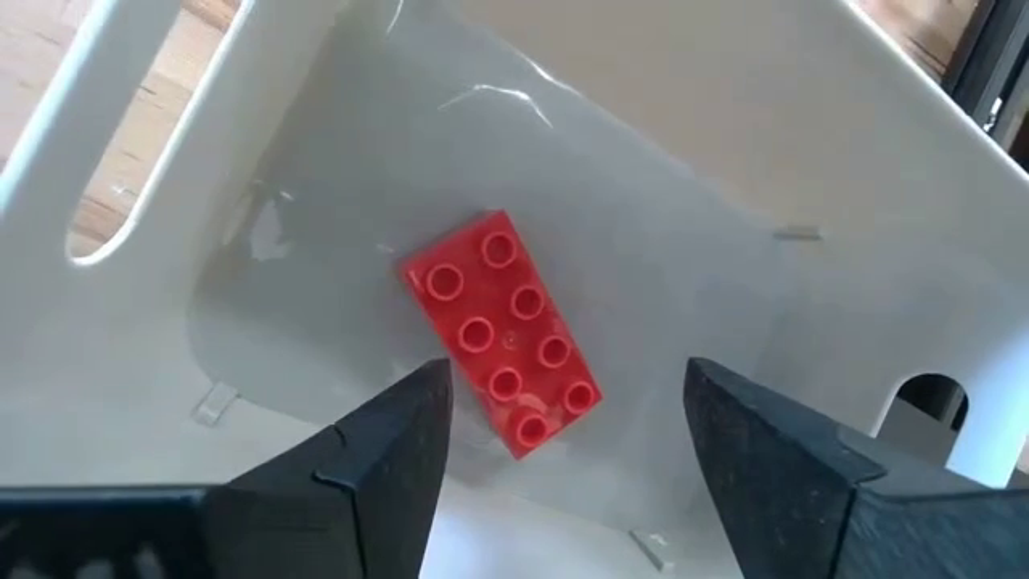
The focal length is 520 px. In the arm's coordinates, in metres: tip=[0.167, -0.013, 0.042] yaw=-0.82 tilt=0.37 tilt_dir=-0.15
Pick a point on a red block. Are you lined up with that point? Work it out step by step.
Red block: pixel (473, 279)
Spot straight below the gripper: (519, 338)
Offset right in the picture ≈ -0.013 m
Offset up in the picture ≈ 0.017 m
Picture right, in the arm's axes = (cos(yaw), sin(yaw)) = (cos(-0.82), sin(-0.82)) = (0.682, -0.731)
Picture up, in the arm's axes = (-sin(yaw), cos(yaw)) = (0.731, 0.682)
Move = offset right · picture right + offset up · picture up = -0.013 · (0.682, -0.731) + 0.017 · (0.731, 0.682) = (0.004, 0.021) m
Target = tip + move = (0.167, -0.013) + (0.004, 0.021) = (0.171, 0.008) m
Distance to move = √(0.004² + 0.021²) = 0.021 m
Lined up (within 0.02 m)? 0.021 ≥ 0.02, so no
